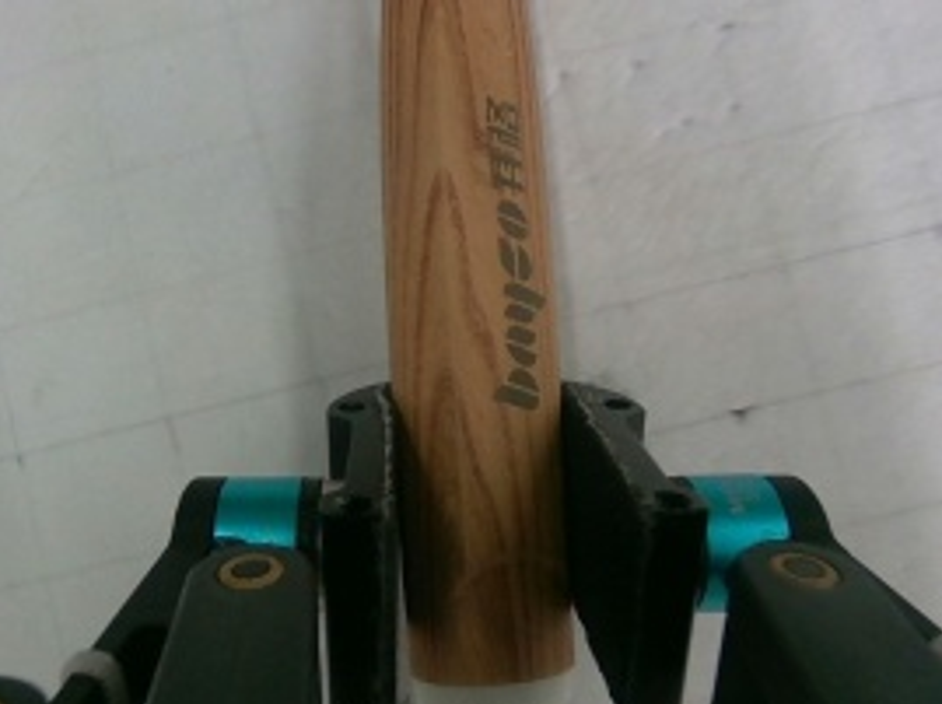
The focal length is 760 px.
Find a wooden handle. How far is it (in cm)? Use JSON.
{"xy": [474, 348], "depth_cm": 8.2}
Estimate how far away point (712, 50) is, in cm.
11.2
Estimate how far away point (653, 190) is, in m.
0.11
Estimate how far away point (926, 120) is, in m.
0.11
